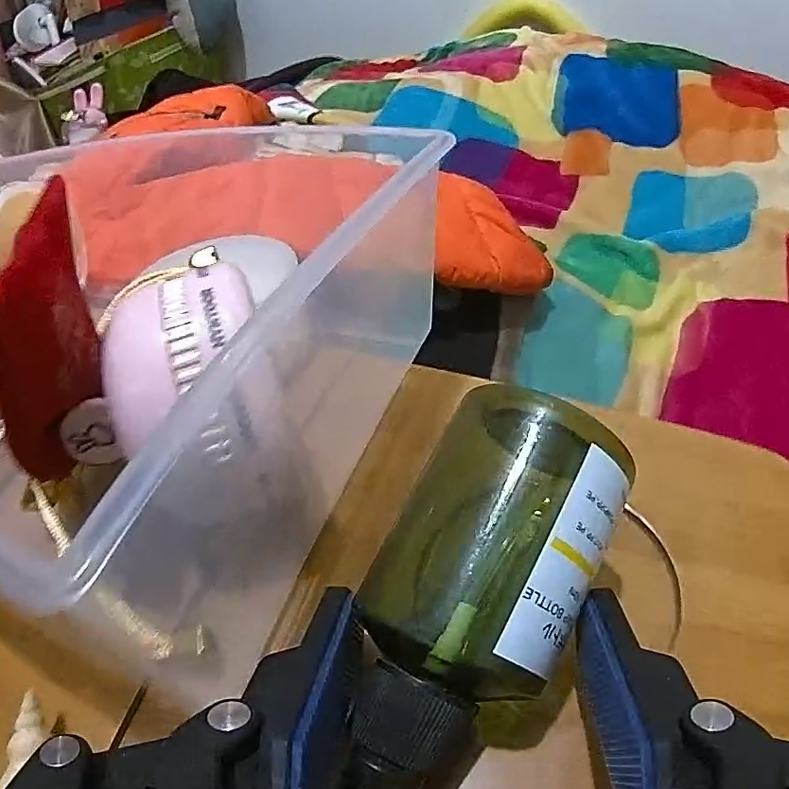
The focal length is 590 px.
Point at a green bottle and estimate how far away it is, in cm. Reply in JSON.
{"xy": [476, 586], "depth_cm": 9.6}
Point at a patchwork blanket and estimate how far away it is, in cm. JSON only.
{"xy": [728, 223], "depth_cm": 43.9}
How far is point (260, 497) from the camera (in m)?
0.111
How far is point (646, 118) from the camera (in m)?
0.521
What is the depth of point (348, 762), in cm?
9.7
